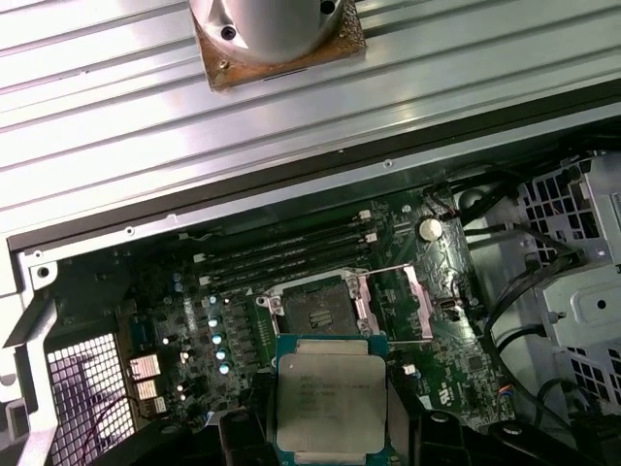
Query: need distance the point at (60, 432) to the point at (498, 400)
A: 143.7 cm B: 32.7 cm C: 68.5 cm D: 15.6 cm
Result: B
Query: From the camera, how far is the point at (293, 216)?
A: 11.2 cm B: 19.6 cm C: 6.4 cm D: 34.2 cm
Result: D
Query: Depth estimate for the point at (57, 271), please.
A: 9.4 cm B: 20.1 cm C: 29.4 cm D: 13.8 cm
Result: B
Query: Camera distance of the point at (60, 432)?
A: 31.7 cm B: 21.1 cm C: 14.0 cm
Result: B
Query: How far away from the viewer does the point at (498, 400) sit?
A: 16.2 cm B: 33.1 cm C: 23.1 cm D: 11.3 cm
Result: B
